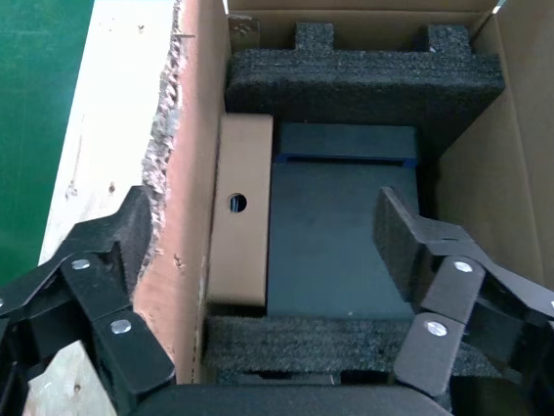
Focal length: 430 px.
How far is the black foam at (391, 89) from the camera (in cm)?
41.1
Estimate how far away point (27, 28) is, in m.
1.36
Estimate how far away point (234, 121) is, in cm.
45.0
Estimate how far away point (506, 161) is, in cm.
38.9
